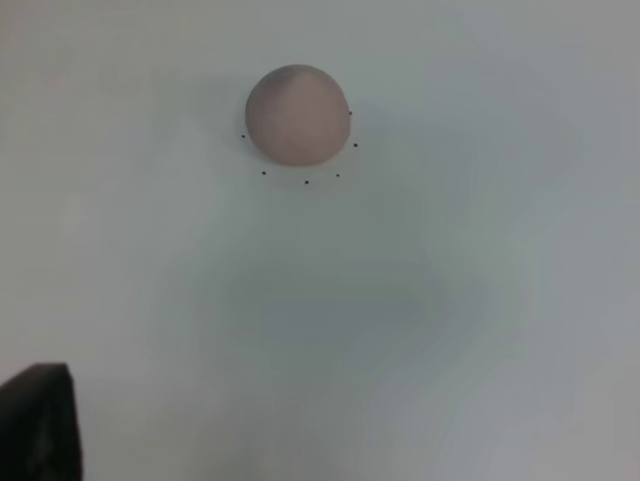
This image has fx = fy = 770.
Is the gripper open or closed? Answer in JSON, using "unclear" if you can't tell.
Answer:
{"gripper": "unclear"}
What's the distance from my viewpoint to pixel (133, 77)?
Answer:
549 mm
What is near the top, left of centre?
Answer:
a round, dull pink object
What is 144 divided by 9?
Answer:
144 divided by 9 is 16.
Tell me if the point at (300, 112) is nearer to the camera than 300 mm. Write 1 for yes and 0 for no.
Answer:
0
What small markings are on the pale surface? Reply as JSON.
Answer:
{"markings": "small dark dots"}
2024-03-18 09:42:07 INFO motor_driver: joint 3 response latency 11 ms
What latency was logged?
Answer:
11 ms
